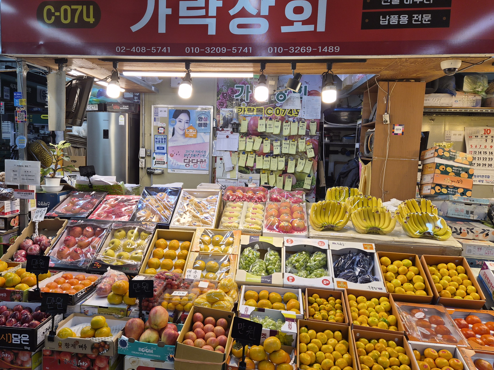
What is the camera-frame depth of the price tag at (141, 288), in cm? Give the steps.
Edges: (128, 289), (153, 289)
Real span parallel to the image plane ≈ 14.5 cm
Apparent span = 153 - 128 = 25 px
Focal length ≈ 380 px
Depth = focal length * real span / apparent span = 380 * 14.5 / 25 = 220.4 cm
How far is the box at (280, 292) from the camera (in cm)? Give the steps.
Edges: (238, 299), (303, 304)
Real span parallel to the image plane ≈ 36.9 cm
Apparent span = sqrt((303 - 238)^2 + (304 - 299)^2) = 65 px
Depth = focal length * real span / apparent span = 380 * 36.9 / 65 = 215.7 cm
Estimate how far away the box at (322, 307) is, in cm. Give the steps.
Edges: (305, 307), (346, 307)
Real span parallel to the image plane ≈ 23.1 cm
Apparent span = 346 - 305 = 41 px
Depth = focal length * real span / apparent span = 380 * 23.1 / 41 = 214.1 cm
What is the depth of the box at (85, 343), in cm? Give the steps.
Edges: (44, 336), (117, 344)
Real span parallel to the image plane ≈ 38.4 cm
Apparent span = sqrt((117 - 44)^2 + (344 - 336)^2) = 73 px
Depth = focal length * real span / apparent span = 380 * 38.4 / 73 = 199.9 cm
